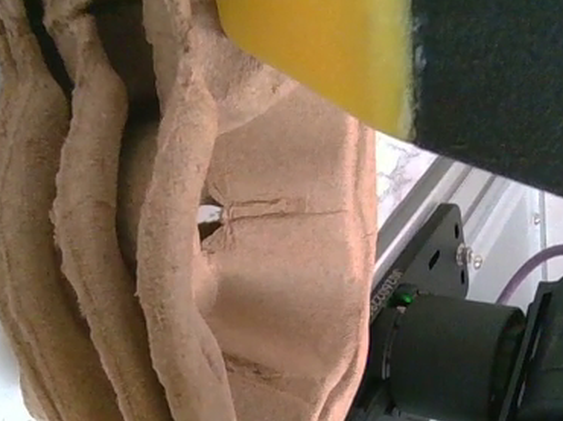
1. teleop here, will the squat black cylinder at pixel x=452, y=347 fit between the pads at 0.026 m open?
nope
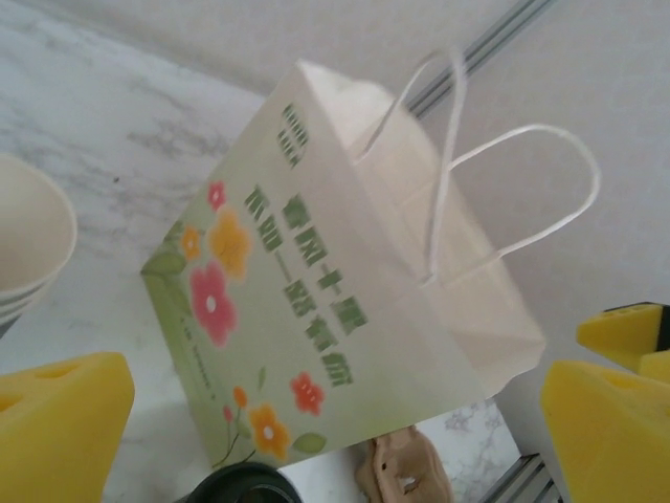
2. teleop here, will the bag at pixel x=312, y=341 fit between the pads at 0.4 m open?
yep
